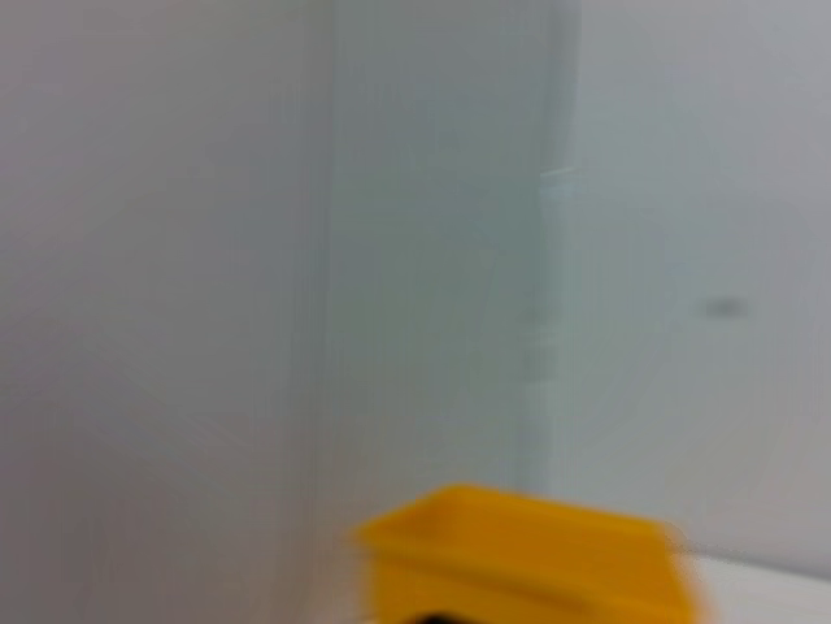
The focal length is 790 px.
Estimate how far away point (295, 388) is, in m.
0.59
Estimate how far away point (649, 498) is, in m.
0.88
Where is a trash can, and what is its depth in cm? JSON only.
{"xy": [520, 553], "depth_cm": 62.6}
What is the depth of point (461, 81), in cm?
73.3
